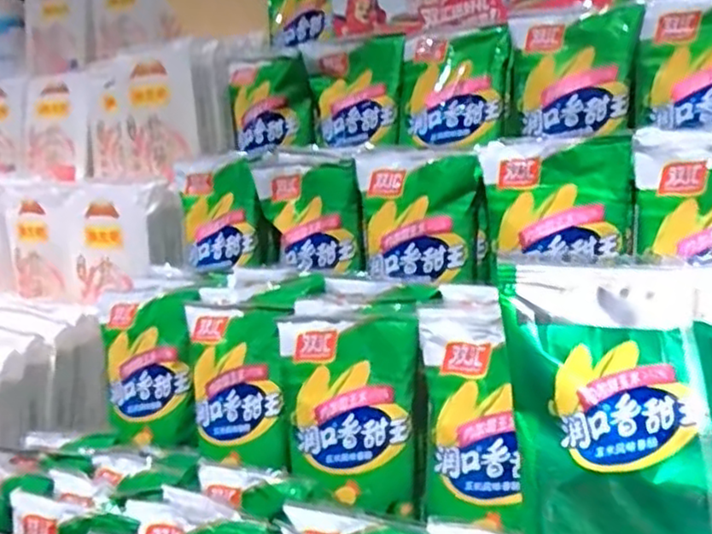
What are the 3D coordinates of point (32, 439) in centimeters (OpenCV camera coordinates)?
(-27.7, 14.8, 58.4)

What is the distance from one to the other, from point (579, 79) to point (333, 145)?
24.1cm

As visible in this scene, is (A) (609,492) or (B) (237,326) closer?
(A) (609,492)

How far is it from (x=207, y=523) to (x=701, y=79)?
48.2cm

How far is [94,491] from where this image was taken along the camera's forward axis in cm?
49.6

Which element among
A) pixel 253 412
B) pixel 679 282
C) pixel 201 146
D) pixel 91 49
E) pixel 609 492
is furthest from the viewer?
pixel 91 49

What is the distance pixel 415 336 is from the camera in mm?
478

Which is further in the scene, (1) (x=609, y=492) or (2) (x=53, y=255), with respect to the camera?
(2) (x=53, y=255)

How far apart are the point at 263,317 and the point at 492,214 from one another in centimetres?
19.6

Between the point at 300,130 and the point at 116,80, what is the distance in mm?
246

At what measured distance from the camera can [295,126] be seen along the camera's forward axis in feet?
2.312

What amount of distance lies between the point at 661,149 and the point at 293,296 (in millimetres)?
299

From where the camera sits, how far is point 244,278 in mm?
619

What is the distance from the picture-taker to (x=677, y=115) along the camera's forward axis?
1.755ft

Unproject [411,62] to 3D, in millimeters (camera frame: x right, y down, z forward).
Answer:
(52, -191, 640)

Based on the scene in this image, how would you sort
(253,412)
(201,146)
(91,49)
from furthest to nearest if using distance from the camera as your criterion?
(91,49) → (201,146) → (253,412)

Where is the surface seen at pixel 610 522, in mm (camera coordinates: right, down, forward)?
(69, 70, 186)

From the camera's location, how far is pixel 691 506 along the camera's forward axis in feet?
0.584

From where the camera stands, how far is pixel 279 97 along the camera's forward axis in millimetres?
693

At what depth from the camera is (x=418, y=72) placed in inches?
25.18

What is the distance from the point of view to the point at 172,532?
45.1 cm

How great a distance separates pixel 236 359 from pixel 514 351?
0.376 meters

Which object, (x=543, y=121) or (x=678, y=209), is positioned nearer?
(x=678, y=209)
